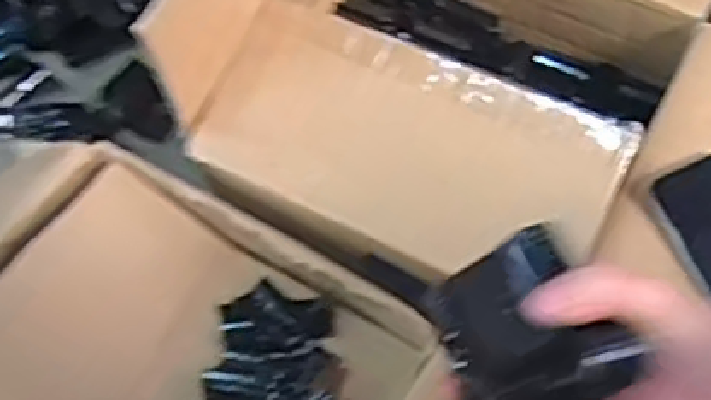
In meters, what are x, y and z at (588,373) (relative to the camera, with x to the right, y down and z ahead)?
(0.100, 0.074, 0.417)

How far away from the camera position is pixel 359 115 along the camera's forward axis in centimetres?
72.0

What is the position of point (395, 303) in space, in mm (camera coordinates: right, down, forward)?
(29, 72, 696)

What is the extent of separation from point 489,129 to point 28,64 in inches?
19.33

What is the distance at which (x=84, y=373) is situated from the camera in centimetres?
73.9

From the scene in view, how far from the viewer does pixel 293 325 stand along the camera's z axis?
733 mm

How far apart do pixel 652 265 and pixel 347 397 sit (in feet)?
0.77

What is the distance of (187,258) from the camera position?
77.4 cm

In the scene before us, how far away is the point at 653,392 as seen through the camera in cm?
44.2

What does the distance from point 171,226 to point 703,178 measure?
15.53 inches

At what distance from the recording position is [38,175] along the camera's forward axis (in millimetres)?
798

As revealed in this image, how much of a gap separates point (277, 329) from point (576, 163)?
244mm

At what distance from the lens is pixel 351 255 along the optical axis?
743 millimetres

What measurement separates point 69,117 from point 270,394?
0.38 meters

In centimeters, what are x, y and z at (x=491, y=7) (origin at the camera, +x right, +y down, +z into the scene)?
(12.1, -17.1, 87.4)

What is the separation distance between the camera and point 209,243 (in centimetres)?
77.6

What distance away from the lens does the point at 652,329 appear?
1.390 feet

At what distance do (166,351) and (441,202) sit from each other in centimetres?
22.9
